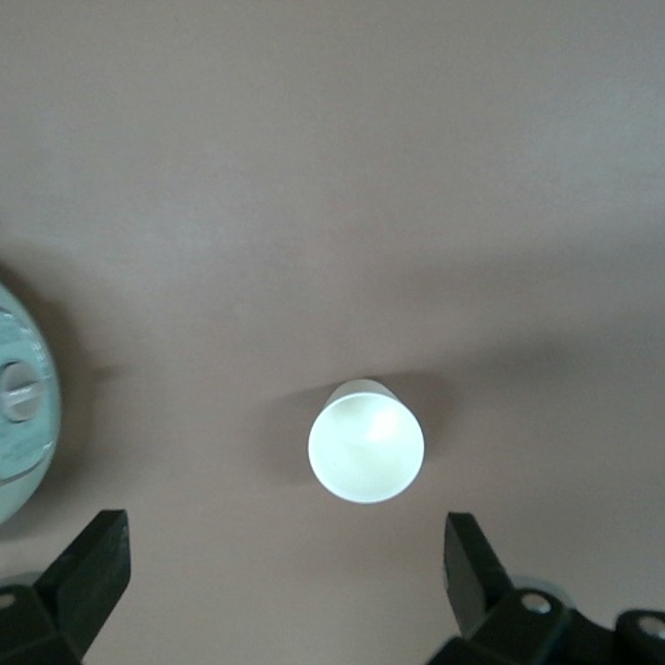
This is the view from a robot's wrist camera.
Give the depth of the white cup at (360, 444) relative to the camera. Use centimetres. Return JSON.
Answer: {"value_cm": 35.9}
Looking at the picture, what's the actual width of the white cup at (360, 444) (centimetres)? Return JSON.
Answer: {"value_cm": 7.6}
